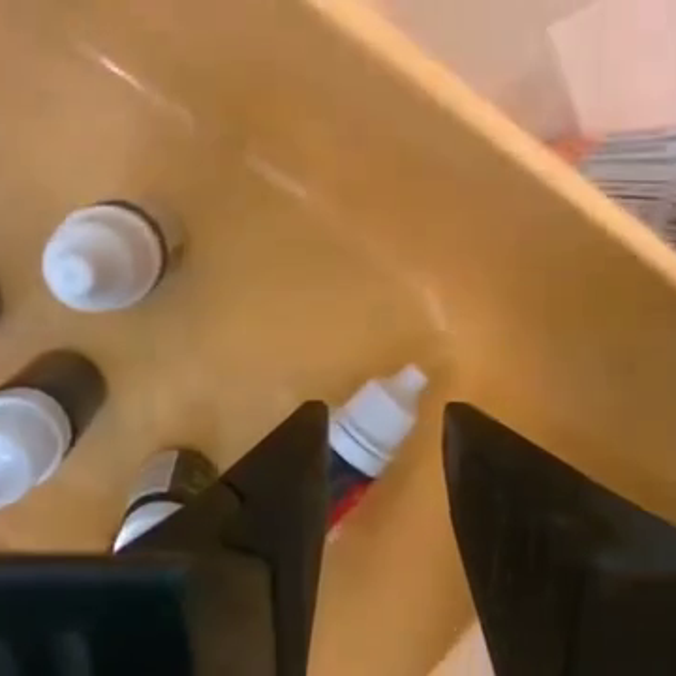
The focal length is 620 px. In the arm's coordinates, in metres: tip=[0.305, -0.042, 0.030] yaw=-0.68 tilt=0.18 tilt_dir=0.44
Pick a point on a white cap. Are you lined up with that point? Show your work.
White cap: pixel (387, 399)
Where the gripper would land: (372, 394)
Error right in the image ≈ 0.003 m
Error up in the image ≈ -0.001 m
Image right, in the arm's axes = (cos(yaw), sin(yaw)) = (cos(-0.68), sin(-0.68)) = (0.778, -0.629)
Image up, in the arm's axes = (-sin(yaw), cos(yaw)) = (0.629, 0.778)
Move = error right × image right + error up × image up = 0.003 × (0.778, -0.629) + (-0.001) × (0.629, 0.778) = (0.002, -0.003) m
Goal = tip + move = (0.305, -0.042) + (0.002, -0.003) = (0.307, -0.045) m
Length of the move = √(0.002² + (-0.003)²) = 0.004 m
Lined up (within 0.02 m)? 0.004 < 0.02, so yes
